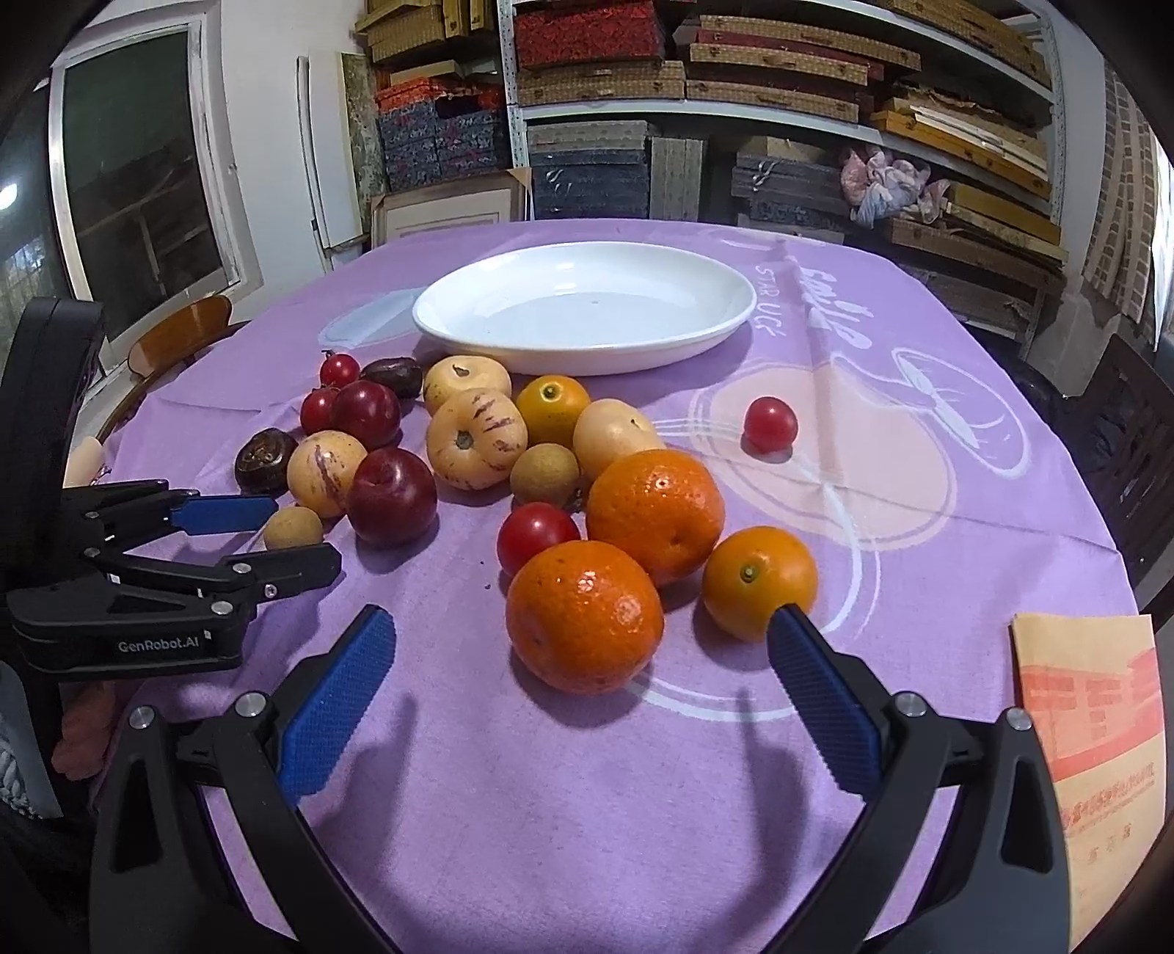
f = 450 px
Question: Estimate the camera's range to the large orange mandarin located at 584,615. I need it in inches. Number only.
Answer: 4.4

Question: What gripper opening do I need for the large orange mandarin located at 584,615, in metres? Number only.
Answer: 0.043

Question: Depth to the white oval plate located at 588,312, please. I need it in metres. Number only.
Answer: 0.336

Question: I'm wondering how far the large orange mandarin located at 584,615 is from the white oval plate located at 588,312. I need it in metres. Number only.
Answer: 0.280

